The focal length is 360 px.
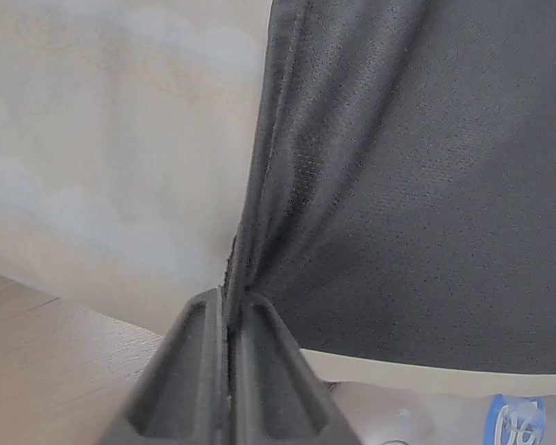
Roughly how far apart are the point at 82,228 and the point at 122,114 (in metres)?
0.04

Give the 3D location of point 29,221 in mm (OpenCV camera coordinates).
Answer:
(-79, 4, 100)

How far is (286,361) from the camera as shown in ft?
0.24

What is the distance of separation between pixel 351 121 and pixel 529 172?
0.305 ft

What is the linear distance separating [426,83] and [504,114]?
0.04m

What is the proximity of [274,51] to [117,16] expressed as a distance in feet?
0.21

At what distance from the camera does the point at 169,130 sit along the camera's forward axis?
11.1cm

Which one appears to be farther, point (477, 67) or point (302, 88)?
point (477, 67)

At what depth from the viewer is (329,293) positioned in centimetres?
12.2

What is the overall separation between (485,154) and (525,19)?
11.1cm

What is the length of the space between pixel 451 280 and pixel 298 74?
3.76 inches

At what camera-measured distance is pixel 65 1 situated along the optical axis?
105 millimetres

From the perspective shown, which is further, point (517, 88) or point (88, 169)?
point (517, 88)

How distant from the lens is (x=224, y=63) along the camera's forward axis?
0.12m

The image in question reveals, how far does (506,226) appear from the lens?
0.460 feet

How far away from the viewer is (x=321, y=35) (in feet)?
0.42

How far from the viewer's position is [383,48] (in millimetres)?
132

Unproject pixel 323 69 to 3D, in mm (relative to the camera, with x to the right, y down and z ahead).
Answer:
(18, -55, 124)

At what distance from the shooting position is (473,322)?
0.14m

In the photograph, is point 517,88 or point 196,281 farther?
point 517,88

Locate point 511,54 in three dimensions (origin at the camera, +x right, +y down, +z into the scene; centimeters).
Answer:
(12.6, -7.8, 15.7)

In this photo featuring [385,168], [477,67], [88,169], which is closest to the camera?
[88,169]

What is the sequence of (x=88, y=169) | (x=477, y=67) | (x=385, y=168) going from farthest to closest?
(x=477, y=67)
(x=385, y=168)
(x=88, y=169)
